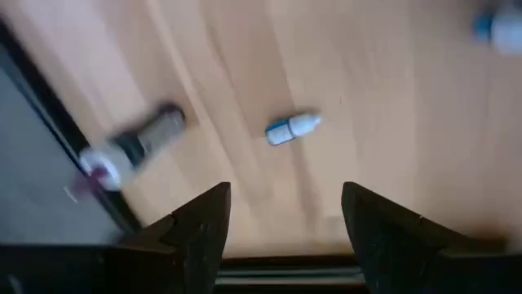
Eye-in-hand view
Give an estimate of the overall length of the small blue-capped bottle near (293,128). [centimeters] 4.7 cm.
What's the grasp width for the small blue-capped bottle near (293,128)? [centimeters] 1.7 cm.
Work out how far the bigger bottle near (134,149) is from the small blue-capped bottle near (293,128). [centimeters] 12.4 cm.
